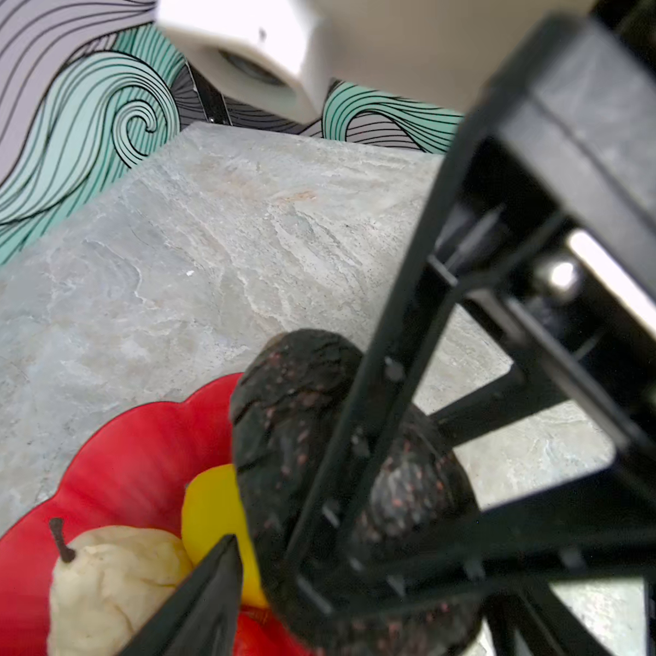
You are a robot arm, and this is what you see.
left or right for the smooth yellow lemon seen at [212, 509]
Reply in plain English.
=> In this image, the smooth yellow lemon seen at [212, 509] sits on the gripper's left.
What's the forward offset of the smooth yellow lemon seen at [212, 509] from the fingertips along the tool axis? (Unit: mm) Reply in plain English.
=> Ignoring sideways offset, the smooth yellow lemon seen at [212, 509] is ahead of the fingertips along the approach axis by 79 mm.
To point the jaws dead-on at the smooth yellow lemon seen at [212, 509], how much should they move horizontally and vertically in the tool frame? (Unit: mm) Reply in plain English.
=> Aligning the claw with the smooth yellow lemon seen at [212, 509] in the tool frame takes 83 mm left and 85 mm down.
